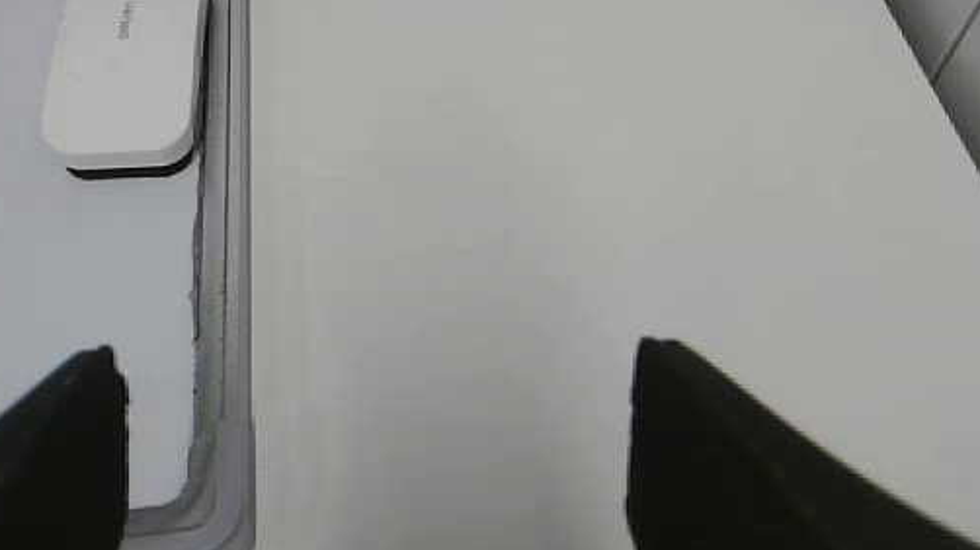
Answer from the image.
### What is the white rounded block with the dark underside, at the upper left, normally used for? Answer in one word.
Erasing

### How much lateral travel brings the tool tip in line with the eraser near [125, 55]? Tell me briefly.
Probably 9.9cm to the left.

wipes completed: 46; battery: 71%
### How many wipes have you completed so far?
46 wipes

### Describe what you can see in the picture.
Two dark gripper fingers reach over a plain pale surface, with a grey-edged white panel on the left that has a white block with a dark underside lying on it.

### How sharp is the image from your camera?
Somewhat soft and blurry

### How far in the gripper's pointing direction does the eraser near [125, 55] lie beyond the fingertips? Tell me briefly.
Looks like 29.8cm.

